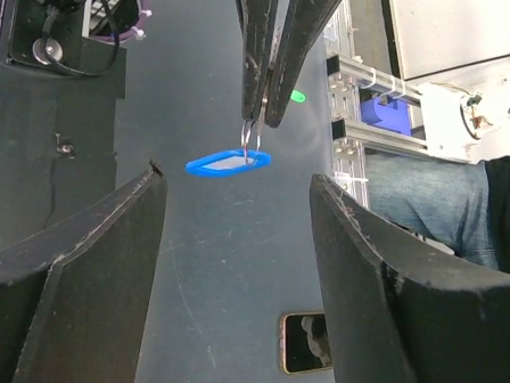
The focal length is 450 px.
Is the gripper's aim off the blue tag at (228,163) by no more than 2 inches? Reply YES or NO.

YES

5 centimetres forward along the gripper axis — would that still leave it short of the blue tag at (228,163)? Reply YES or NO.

NO

